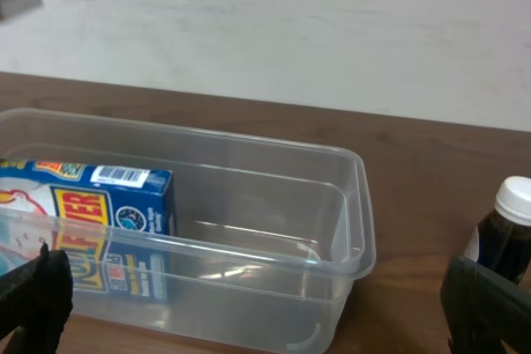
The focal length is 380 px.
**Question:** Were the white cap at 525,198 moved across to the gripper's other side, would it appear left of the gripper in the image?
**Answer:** yes

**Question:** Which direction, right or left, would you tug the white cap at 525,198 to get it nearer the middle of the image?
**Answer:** left

